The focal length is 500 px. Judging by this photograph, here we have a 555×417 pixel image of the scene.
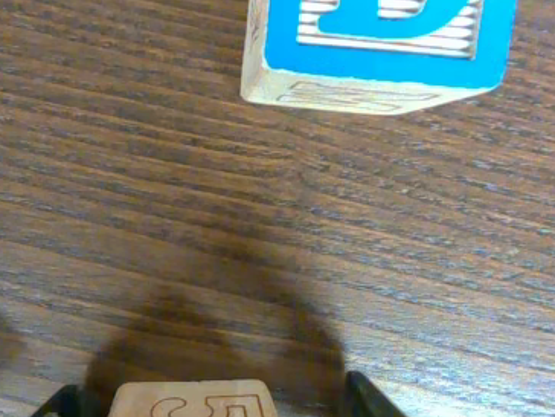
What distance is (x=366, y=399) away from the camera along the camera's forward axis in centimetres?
8.7

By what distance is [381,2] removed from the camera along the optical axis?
67mm

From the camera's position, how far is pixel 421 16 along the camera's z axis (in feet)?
0.22

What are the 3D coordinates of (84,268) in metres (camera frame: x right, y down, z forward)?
(-0.038, 0.012, 0.093)

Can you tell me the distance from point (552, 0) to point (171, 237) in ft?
0.28

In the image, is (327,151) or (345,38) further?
(327,151)

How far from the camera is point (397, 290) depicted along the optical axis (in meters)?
0.10

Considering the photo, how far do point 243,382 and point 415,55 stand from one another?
0.217 ft

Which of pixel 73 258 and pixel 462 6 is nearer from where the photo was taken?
pixel 462 6

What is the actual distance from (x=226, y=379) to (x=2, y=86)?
0.238ft

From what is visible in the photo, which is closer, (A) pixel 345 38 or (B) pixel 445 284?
(A) pixel 345 38

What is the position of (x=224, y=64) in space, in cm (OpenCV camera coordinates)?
(-1.0, -2.7, 9.5)

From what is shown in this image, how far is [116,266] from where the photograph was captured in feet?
0.31

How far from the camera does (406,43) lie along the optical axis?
0.07 m

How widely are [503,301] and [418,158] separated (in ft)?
0.11

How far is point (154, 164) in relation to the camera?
94mm

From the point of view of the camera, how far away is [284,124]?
9.7 centimetres

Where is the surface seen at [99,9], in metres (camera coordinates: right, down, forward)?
(-0.033, -0.037, 0.090)

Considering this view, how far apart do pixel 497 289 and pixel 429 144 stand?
33 mm

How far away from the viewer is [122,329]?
0.313 feet

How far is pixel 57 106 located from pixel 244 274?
0.05 meters
